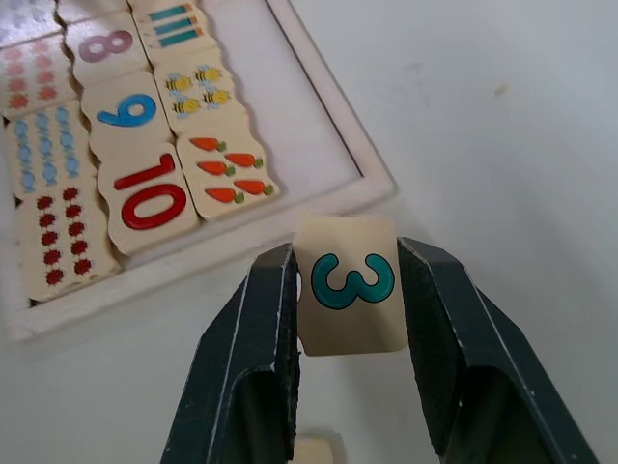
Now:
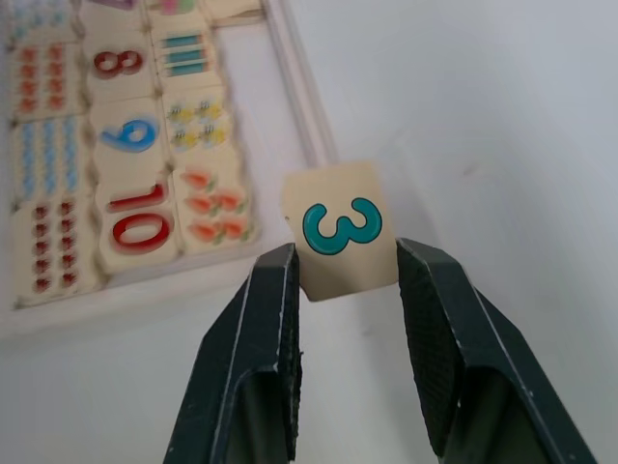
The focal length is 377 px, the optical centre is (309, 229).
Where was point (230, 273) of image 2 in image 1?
[258, 233]
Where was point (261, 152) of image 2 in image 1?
[270, 105]
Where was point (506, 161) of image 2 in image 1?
[539, 73]
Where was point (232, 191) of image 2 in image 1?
[246, 148]
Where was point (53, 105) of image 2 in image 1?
[45, 96]
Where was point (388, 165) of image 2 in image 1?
[410, 98]
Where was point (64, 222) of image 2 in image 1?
[71, 208]
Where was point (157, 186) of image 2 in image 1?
[165, 156]
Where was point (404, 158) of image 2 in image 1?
[426, 87]
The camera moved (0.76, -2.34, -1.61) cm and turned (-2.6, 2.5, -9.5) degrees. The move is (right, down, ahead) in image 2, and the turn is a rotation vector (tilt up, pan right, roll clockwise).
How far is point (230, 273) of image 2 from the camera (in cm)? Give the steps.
Same point in image 1: (258, 233)
Lens distortion: small
With the camera's turn undone = (258, 233) rotated by (2.6, -2.5, 9.5) degrees = (243, 206)
Shift in y = 206 − 273 = -67 px
Pixels from centre = 206 − 229 = -23 px
Depth = (focal length × move down − pixels from centre × move ahead) ÷ shift = (377 × (-2.34) − (-23) × (-1.61)) ÷ (-67) = (-882.18 − 37.03) ÷ (-67) = -919.21 ÷ (-67) = 13.7 cm
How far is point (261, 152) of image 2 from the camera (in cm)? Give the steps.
Same point in image 1: (270, 105)
Lens distortion: small
With the camera's turn undone = (270, 105) rotated by (2.6, -2.5, 9.5) degrees = (276, 79)
Shift in y = 79 − 152 = -73 px
Pixels from centre = 79 − 229 = -150 px
Depth = (focal length × move down − pixels from centre × move ahead) ÷ shift = (377 × (-2.34) − (-150) × (-1.61)) ÷ (-73) = (-882.18 − 241.5) ÷ (-73) = -1123.68 ÷ (-73) = 15.4 cm
